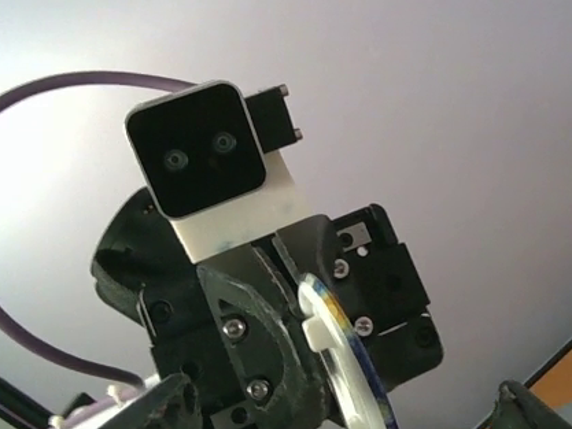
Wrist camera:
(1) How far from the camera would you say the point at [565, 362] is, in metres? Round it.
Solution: Measured from the camera, the point at [565, 362] is 0.67 metres away.
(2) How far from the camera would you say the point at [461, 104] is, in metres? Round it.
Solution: Measured from the camera, the point at [461, 104] is 0.69 metres away.
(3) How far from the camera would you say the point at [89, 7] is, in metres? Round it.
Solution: Measured from the camera, the point at [89, 7] is 0.67 metres away.
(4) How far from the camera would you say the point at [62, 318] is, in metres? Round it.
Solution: Measured from the camera, the point at [62, 318] is 0.76 metres away.
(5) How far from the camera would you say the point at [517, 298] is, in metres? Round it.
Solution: Measured from the camera, the point at [517, 298] is 0.76 metres away.
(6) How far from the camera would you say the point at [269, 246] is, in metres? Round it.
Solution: Measured from the camera, the point at [269, 246] is 0.18 metres away.
